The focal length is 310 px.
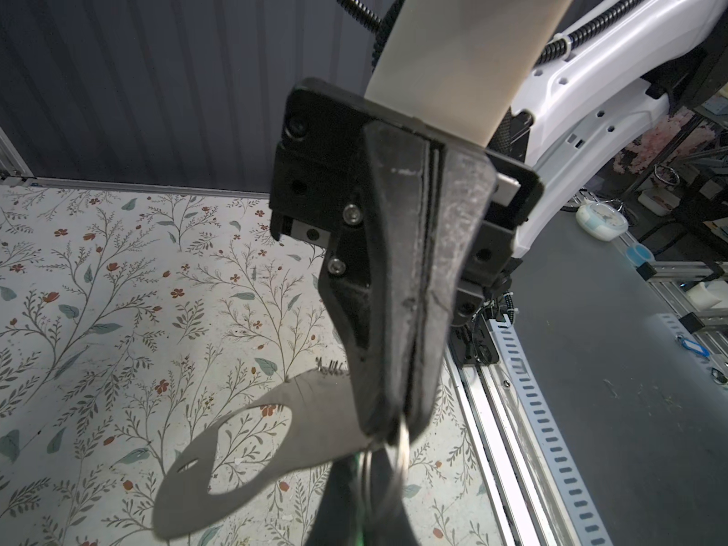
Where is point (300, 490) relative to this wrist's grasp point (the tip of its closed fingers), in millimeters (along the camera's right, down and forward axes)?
(-65, 165, 230)

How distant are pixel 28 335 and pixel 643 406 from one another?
84.3cm

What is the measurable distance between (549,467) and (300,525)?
0.31m

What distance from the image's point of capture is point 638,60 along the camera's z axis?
23.4 centimetres

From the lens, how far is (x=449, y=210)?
8.5 cm

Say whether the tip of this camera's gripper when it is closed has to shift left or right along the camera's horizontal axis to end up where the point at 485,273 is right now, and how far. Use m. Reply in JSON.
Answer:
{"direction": "right", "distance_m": 0.056}

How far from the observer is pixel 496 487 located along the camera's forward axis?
14.55 inches

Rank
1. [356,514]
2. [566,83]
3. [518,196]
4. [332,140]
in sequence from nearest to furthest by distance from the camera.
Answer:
[356,514]
[332,140]
[518,196]
[566,83]

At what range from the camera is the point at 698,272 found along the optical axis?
0.68 meters

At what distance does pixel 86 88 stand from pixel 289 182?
1.984 feet

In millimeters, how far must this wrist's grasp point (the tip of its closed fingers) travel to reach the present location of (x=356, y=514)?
27

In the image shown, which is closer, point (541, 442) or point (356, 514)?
point (356, 514)

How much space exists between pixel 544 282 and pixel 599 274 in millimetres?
147

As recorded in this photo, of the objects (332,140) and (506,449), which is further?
(506,449)

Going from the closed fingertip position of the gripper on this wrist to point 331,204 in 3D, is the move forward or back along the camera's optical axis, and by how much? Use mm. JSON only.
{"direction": "forward", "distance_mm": 32}

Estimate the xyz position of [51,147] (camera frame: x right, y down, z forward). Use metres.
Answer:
(-0.564, -0.213, 0.541)

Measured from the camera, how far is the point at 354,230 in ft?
0.35

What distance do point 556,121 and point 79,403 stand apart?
0.53 metres

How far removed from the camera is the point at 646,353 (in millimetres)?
533

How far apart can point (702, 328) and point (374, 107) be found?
81.0 cm

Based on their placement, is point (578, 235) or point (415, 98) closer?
point (415, 98)

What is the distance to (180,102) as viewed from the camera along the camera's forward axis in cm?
51.6

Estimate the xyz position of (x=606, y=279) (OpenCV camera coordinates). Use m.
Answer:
(0.495, 0.011, 0.636)

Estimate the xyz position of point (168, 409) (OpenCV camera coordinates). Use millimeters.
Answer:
(-224, 146, 346)

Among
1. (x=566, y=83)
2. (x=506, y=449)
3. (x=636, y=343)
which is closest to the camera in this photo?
(x=566, y=83)

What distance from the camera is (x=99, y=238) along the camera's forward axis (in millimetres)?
465

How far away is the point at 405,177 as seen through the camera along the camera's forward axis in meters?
0.09
